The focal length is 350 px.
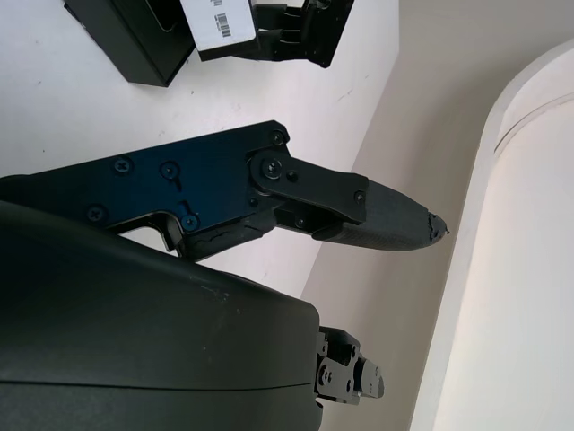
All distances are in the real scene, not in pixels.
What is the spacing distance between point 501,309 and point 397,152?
0.444m

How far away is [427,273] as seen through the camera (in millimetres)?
789

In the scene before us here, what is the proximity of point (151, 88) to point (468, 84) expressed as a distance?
946 mm

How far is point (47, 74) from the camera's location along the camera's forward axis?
209 mm

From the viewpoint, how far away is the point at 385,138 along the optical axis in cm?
92.5

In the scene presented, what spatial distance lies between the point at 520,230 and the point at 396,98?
45.8cm

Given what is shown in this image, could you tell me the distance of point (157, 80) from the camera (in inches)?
9.50

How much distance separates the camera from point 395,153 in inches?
36.39

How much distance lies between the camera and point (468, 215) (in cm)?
72.1

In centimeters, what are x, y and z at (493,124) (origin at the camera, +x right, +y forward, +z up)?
(44.8, 78.6, 20.7)

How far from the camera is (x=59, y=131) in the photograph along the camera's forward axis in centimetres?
22.4

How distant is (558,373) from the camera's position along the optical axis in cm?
67.8

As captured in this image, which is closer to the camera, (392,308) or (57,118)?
(57,118)

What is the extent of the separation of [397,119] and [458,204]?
277mm

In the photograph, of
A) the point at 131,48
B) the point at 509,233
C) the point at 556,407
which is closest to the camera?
the point at 131,48

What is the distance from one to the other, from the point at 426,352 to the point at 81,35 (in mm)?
715

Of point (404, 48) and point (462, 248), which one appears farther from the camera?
point (404, 48)

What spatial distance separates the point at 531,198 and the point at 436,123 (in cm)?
30.1

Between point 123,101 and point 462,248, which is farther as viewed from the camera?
point 462,248

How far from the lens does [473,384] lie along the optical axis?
72.2cm

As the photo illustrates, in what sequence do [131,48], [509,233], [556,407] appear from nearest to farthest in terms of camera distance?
[131,48]
[556,407]
[509,233]

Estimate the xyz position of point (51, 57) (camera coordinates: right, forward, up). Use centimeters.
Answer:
(-14.5, 20.8, 9.5)

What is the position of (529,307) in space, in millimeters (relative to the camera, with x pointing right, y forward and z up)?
(505, 750, -195)
